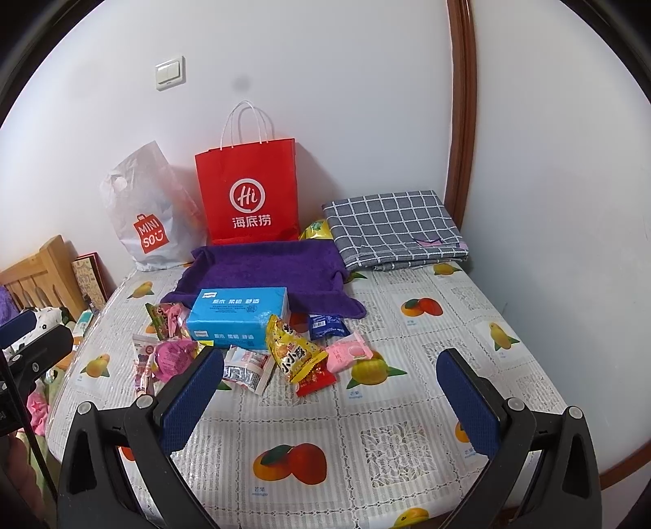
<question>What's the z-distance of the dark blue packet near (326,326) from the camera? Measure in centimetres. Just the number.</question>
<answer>39.0</answer>
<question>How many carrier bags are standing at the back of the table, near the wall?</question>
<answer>Two carrier bags are standing there.</answer>
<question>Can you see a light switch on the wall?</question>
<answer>Yes, there is a white switch on the wall.</answer>
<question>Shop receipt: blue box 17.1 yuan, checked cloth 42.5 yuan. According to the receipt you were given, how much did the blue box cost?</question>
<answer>17.1 yuan</answer>
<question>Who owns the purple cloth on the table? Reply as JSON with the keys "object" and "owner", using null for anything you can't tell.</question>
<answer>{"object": "purple cloth", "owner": null}</answer>
